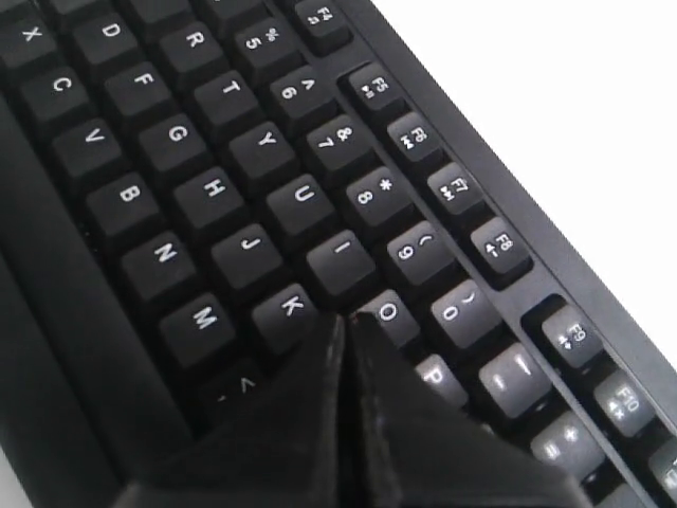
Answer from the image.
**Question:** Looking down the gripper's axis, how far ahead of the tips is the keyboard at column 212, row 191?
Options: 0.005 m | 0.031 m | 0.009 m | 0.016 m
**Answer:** 0.031 m

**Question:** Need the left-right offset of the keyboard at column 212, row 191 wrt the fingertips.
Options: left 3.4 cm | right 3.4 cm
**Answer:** left 3.4 cm

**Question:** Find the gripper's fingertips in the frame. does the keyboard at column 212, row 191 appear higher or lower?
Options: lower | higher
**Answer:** higher

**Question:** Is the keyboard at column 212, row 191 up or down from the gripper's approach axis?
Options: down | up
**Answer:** up

